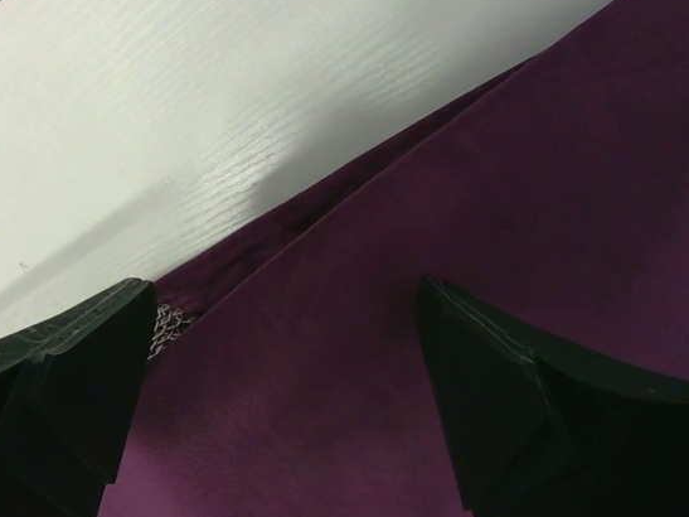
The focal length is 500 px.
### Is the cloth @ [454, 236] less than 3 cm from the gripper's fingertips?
no

